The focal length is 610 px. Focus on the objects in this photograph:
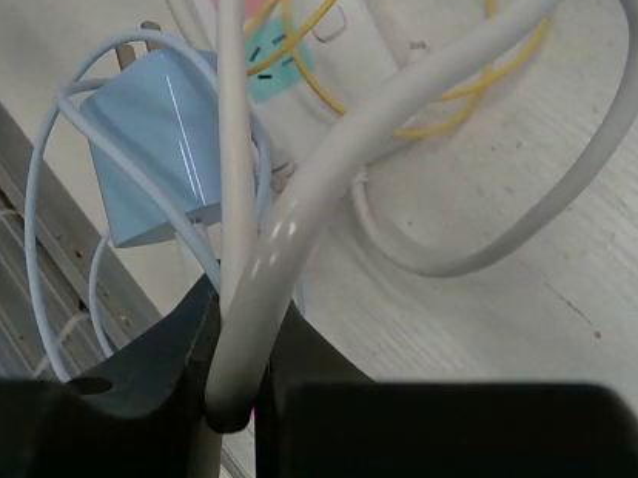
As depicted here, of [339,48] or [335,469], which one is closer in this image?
[335,469]

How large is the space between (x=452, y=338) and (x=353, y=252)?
0.197 feet

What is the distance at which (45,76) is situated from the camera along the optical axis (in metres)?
0.376

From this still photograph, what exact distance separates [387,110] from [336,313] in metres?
0.213

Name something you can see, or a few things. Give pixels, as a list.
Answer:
- thick white cable (239, 336)

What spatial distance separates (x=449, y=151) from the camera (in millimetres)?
282

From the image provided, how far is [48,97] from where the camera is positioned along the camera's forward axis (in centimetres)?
37.4

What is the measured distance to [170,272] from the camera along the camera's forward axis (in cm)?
33.4

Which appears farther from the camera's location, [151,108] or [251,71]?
[251,71]

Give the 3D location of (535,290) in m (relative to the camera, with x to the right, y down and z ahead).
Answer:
(0.092, 0.022, 0.267)

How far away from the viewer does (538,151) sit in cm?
26.8

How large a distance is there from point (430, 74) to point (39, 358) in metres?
0.352

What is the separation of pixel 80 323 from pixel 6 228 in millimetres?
90

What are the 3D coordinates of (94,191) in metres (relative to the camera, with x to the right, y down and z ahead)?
(-0.136, -0.028, 0.356)

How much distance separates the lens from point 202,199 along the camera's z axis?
0.141 meters

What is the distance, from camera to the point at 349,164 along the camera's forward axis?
0.091 m

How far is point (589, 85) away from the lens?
10.30 inches

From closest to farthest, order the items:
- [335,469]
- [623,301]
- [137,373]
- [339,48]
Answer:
[335,469], [137,373], [623,301], [339,48]
